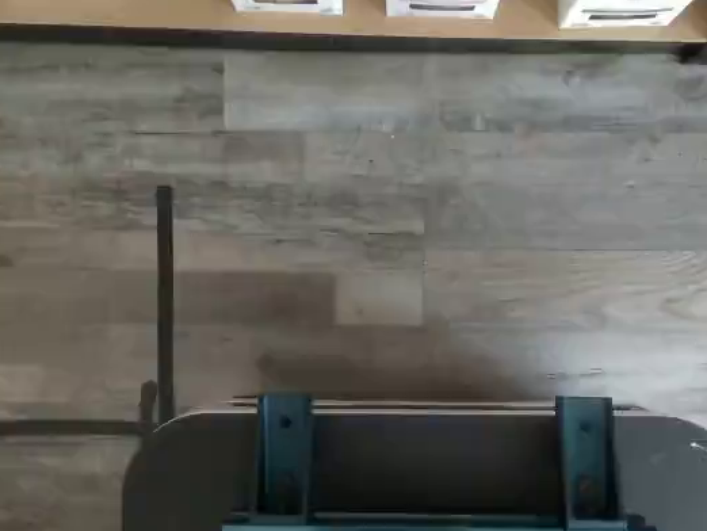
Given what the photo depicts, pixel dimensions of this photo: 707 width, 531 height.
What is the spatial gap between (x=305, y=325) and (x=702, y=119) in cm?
53.7

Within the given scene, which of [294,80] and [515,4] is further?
[294,80]

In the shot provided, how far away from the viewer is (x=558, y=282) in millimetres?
979

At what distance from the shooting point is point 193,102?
101.1 centimetres

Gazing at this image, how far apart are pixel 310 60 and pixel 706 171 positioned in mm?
494

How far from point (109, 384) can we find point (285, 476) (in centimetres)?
44.7

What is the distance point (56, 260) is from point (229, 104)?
285 millimetres

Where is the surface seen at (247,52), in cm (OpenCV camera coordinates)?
(-12.9, -25.9, 101.0)

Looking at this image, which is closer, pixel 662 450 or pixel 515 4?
pixel 662 450

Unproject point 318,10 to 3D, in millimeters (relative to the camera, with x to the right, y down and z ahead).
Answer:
(-38, -283, 921)

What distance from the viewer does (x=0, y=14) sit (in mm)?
944

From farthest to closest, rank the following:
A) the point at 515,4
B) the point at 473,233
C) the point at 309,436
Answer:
1. the point at 473,233
2. the point at 515,4
3. the point at 309,436

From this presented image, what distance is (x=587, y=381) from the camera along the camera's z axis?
3.190 ft

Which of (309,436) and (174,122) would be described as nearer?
(309,436)

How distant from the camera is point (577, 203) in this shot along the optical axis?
3.220ft

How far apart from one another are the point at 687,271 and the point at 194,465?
63.2 cm

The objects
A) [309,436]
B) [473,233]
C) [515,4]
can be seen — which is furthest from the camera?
[473,233]

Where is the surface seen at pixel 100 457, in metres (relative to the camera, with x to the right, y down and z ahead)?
(-0.309, 0.235, 1.007)

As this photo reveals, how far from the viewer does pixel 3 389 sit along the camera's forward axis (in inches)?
40.00

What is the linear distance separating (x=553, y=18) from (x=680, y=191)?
0.847ft

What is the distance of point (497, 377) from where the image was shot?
977mm

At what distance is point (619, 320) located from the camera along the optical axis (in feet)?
3.194

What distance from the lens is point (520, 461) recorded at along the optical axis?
2.137 ft
